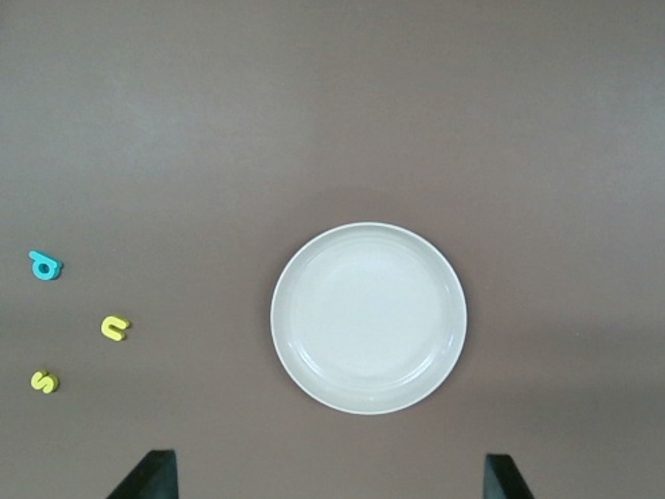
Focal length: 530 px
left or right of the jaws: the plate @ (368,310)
right
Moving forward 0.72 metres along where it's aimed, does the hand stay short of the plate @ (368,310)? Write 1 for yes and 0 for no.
0
